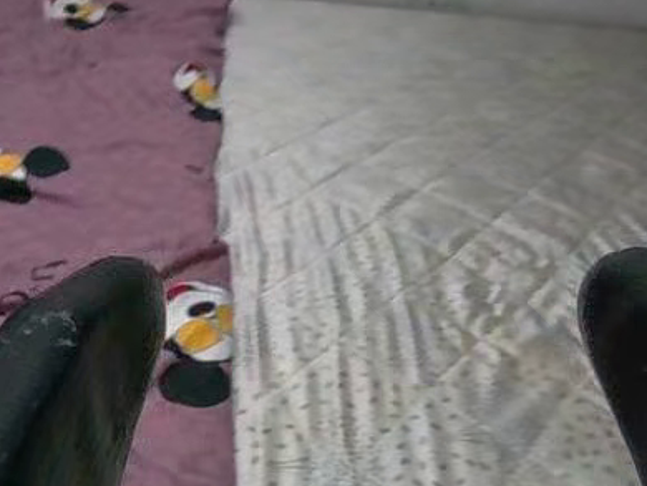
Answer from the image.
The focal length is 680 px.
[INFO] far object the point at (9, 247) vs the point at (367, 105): The point at (367, 105).
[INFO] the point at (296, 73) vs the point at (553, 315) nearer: The point at (553, 315).
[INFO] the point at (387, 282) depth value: 26 in.
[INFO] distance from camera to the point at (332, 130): 36 in.
